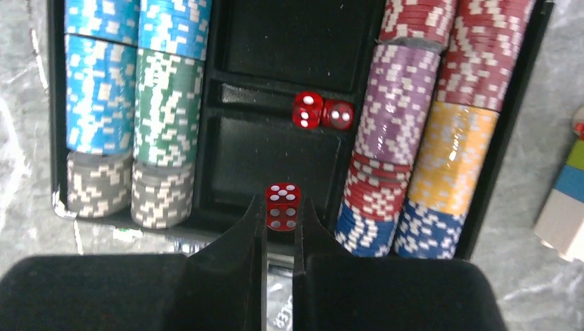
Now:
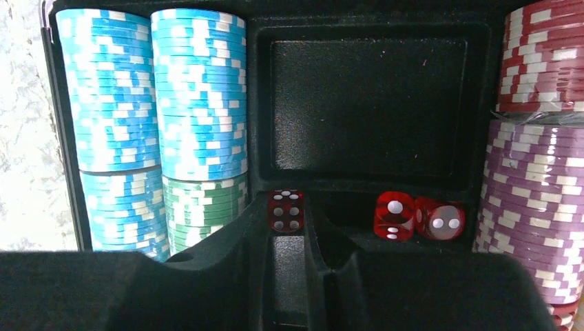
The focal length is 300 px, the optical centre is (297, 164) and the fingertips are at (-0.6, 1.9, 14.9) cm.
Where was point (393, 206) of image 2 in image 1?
[307, 99]
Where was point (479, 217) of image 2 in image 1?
[361, 113]
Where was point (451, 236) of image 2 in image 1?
[344, 126]
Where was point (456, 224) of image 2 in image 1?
[347, 118]
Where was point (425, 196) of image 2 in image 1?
[329, 97]
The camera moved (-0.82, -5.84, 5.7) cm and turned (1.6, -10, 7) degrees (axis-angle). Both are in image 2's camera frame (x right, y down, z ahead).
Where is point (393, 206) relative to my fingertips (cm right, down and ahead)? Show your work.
Match in image 1: (307, 99)
Lens distortion: small
Without the rotation = (307, 99) rotated by (-1.6, 10, -7) degrees = (352, 103)
Shift in y = 103 - 206 = -103 px
Pixels from centre = 103 - 164 = -61 px
Depth = (focal length * move down - pixels from centre * move ahead) / shift = (300 * (-5.84) - (-61) * 5.7) / (-103) = (-1752 - (-347.7)) / (-103) = -1404.3 / (-103) = 13.6 cm
Right of the camera = (x - centre x) * depth / focal length = (393 - 297) * 13.6 / 300 = 4.4 cm
Down from the camera = (y - centre y) * depth / focal length = (206 - 164) * 13.6 / 300 = 1.9 cm
From the fingertips = (right, down, depth) - fingertips = (4.4, 1.9, 13.6) - (-0.6, 1.9, 14.9) = (5.0, 0.0, -1.3) cm
Between the fingers? maybe
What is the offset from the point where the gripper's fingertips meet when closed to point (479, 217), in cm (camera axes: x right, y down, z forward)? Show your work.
Match in image 1: (361, 113)
Lens distortion: small
Without the rotation = (361, 113) rotated by (-1.6, 10, -7) degrees = (411, 108)
Shift in y = 108 - 217 = -109 px
Pixels from centre = 108 - 164 = -56 px
Depth = (focal length * move down - pixels from centre * move ahead) / shift = (300 * (-5.84) - (-56) * 5.7) / (-109) = (-1752 - (-319.2)) / (-109) = -1432.8 / (-109) = 13.1 cm
Right of the camera ~ 8.1 cm
Down from the camera ~ 2.4 cm
From the fingertips = (right, down, depth) - fingertips = (8.1, 2.4, 13.1) - (-0.6, 1.9, 14.9) = (8.7, 0.5, -1.8) cm
Between the fingers? no
